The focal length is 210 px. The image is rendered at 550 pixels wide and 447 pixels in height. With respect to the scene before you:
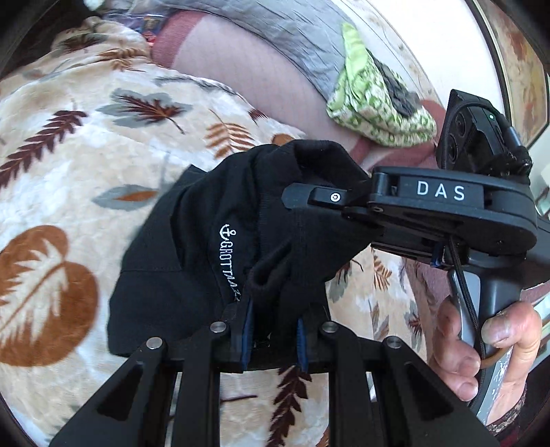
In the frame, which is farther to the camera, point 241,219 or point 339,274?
point 339,274

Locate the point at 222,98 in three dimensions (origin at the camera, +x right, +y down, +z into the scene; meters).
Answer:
(-0.114, -0.296, 0.396)

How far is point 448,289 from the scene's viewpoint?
479 mm

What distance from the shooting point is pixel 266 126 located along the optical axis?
0.45 meters

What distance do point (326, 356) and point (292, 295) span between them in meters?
0.04

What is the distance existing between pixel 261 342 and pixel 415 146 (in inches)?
33.49

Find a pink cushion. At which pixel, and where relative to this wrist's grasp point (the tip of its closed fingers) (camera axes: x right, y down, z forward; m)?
[248,72], offset (-0.067, -0.446, 0.301)

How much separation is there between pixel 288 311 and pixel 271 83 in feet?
1.87

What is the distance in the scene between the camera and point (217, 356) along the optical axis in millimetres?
65

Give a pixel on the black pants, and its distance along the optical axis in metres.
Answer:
[193,261], 0.161 metres

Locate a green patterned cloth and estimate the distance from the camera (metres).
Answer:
[374, 102], 0.435 metres

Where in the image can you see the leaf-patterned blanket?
(69, 165)

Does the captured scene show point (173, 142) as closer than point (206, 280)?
No

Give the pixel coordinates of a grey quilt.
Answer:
(275, 31)

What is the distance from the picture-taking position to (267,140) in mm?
405

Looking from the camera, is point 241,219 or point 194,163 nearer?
point 241,219

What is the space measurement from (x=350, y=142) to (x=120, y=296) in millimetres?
720

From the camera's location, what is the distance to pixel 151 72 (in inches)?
11.68

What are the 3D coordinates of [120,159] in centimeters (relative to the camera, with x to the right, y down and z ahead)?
(-17.2, -8.1, 18.2)

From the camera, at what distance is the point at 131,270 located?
0.14 metres

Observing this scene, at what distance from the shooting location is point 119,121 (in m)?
0.20

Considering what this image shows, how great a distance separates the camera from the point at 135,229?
0.17 meters
